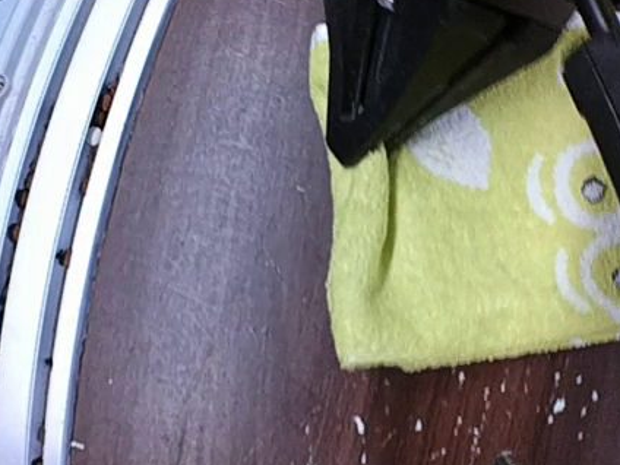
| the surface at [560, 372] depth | 16 centimeters |
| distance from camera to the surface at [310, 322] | 17 centimeters |
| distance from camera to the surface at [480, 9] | 10 centimeters |
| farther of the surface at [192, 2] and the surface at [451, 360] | the surface at [192, 2] |
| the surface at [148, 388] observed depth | 18 centimeters |
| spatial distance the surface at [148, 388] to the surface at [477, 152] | 15 centimeters |
